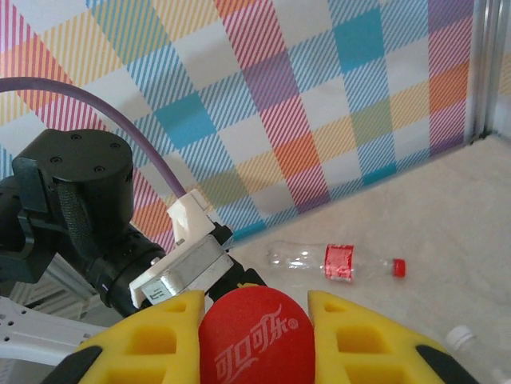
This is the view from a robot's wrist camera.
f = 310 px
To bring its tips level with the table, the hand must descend 42.9cm.
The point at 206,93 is 32.6cm above the table.
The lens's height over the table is 51.1cm.
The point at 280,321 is 43.6cm above the table.
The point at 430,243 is 0.0cm above the table.
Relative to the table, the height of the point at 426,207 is 0.0cm.
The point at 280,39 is 35.7cm above the table.
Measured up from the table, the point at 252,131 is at 21.9cm.
